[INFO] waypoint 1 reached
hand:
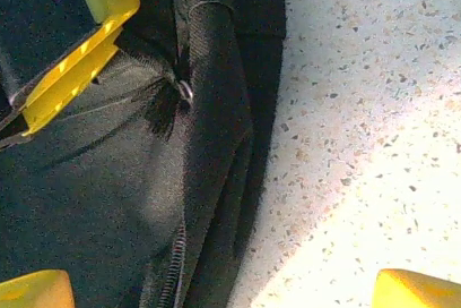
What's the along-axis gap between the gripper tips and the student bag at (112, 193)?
14.8 centimetres

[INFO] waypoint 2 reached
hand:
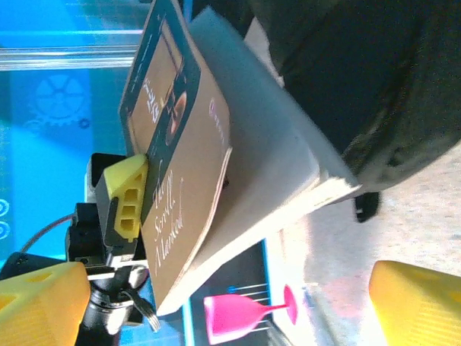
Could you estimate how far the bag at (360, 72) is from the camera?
22.2 centimetres

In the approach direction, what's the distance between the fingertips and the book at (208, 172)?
5.3 centimetres

